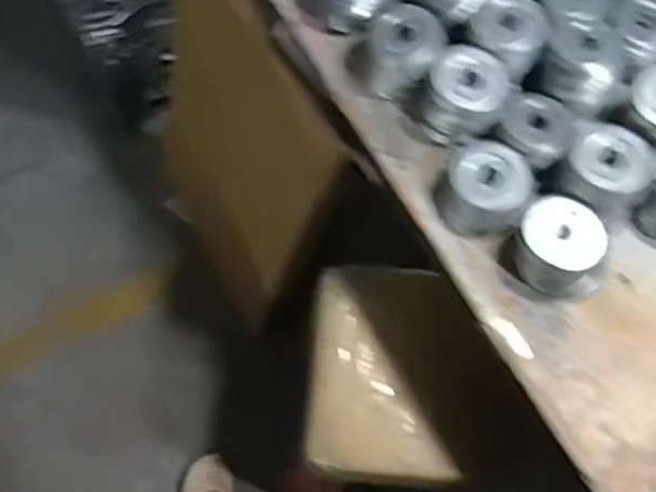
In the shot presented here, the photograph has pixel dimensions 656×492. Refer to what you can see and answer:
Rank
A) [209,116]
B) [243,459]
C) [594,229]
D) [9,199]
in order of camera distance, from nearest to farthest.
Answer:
[594,229], [209,116], [243,459], [9,199]

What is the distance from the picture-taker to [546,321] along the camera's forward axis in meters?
0.791

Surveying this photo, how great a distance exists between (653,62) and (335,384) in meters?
0.569

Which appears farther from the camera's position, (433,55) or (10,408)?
(10,408)

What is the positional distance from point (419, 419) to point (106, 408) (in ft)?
2.436

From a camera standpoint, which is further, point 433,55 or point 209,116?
point 209,116

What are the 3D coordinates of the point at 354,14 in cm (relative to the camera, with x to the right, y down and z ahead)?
(3.4, -29.6, 92.8)

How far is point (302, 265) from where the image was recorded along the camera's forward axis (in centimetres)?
113.9

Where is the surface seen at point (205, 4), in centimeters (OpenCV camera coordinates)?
(-20.8, -40.9, 123.4)

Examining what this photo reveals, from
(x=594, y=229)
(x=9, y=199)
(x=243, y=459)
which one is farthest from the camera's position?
(x=9, y=199)

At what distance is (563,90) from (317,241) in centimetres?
43.2

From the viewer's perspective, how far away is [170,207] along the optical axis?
160.5 cm

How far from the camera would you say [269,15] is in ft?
3.232

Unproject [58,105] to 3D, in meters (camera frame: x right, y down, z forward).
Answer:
(-0.704, -0.367, 1.910)

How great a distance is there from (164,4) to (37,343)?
704 mm

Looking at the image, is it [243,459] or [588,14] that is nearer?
[588,14]

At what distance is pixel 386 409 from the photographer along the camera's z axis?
96.1cm

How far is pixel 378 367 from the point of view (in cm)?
98.0

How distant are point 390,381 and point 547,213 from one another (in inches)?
13.19

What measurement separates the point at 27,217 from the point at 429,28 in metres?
1.237

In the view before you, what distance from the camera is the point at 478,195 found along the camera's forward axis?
787mm

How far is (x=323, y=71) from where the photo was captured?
948mm

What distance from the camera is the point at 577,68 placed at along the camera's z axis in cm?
85.3
